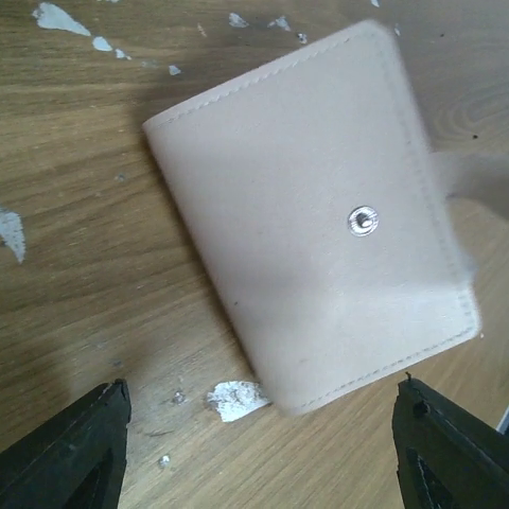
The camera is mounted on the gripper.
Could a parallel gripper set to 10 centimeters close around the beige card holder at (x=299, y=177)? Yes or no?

Yes

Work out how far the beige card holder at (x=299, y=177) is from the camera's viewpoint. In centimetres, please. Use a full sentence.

Looking through the camera, the beige card holder at (x=299, y=177) is about 12.1 centimeters away.

